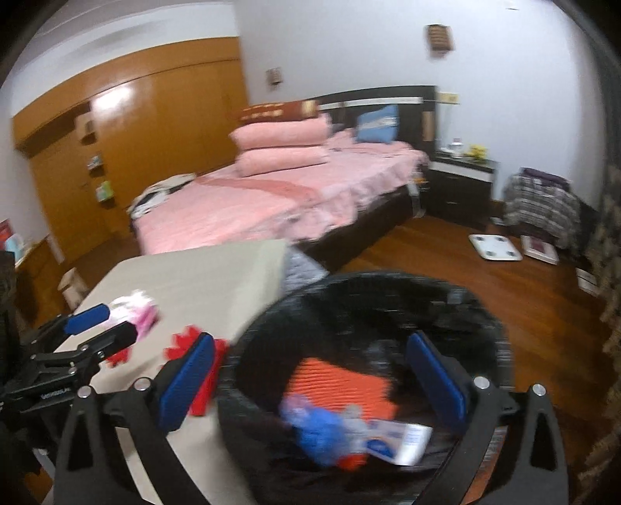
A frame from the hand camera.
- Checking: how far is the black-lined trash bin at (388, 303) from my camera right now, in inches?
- Its depth is about 13.9 in.
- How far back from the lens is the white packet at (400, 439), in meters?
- I'd estimate 0.208 m.
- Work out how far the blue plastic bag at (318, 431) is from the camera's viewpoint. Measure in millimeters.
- I'd estimate 253 mm.
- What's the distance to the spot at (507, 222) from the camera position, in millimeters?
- Depth: 1221 mm.
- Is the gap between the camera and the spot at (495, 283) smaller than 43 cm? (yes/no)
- no
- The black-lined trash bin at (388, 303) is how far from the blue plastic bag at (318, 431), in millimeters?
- The distance is about 214 mm.
